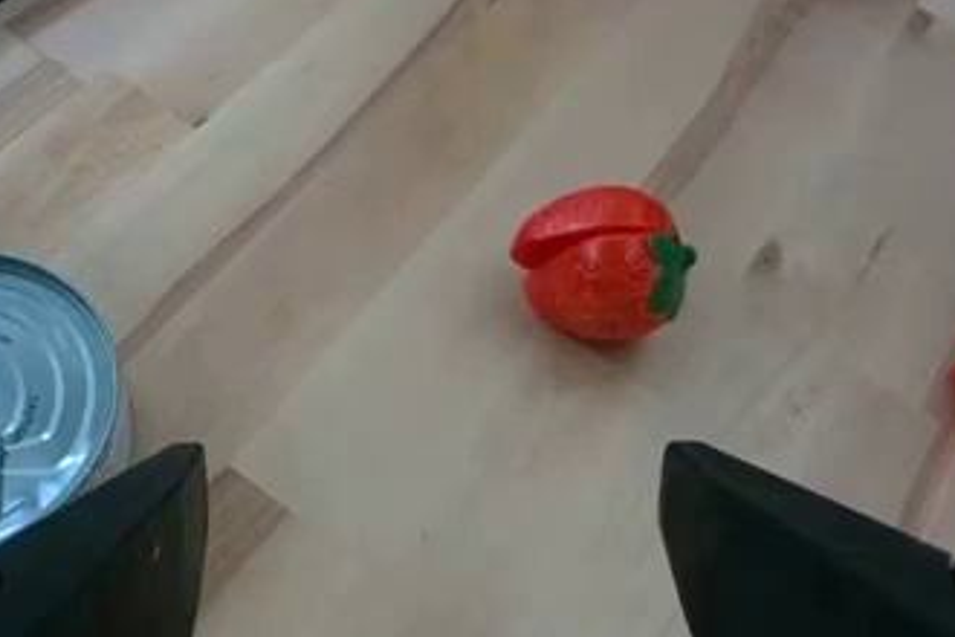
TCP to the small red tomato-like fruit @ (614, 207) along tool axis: 16.3 cm
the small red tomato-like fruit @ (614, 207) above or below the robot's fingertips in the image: above
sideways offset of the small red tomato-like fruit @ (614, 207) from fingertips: 6.3 cm right
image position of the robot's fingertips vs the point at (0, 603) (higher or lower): higher
